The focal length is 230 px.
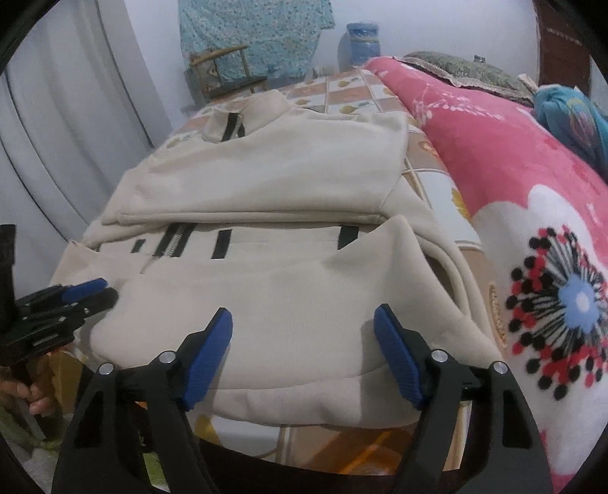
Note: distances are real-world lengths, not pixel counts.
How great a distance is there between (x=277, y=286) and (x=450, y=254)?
0.115m

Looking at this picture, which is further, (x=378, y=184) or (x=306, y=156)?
(x=306, y=156)

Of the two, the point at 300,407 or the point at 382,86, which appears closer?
the point at 300,407

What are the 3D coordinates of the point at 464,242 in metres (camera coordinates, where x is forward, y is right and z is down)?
(0.141, 0.119, -0.007)

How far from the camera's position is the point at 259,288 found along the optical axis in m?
0.159

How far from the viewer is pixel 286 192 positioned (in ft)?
0.643

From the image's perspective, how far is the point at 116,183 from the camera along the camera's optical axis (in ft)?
3.900

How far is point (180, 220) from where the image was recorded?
22.1 cm

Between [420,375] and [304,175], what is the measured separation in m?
0.180

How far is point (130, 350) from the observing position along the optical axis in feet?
0.409

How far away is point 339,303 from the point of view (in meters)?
0.137

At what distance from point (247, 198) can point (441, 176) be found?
18.9 centimetres

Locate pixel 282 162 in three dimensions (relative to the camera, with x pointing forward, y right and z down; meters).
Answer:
(0.241, -0.021, -0.097)

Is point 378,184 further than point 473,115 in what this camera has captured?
No

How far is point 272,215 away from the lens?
0.197m

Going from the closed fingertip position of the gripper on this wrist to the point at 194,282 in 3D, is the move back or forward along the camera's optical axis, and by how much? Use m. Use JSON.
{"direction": "forward", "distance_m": 0.045}

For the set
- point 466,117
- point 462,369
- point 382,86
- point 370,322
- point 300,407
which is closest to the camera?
point 462,369

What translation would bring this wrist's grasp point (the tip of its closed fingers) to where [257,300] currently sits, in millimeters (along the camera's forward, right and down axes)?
(24, -31, -4)

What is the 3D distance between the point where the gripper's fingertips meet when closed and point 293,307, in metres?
0.016

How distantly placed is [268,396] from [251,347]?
32mm

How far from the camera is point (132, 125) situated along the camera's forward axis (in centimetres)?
128.9

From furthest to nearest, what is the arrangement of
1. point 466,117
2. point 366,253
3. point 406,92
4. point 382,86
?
1. point 382,86
2. point 406,92
3. point 466,117
4. point 366,253

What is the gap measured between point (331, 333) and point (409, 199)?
112mm

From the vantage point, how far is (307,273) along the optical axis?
0.158 m

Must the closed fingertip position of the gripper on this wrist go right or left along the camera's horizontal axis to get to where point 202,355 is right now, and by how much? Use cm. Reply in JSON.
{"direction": "left", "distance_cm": 4.0}

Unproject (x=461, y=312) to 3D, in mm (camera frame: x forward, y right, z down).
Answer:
(101, 86, 33)

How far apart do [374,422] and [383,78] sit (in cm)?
67.3
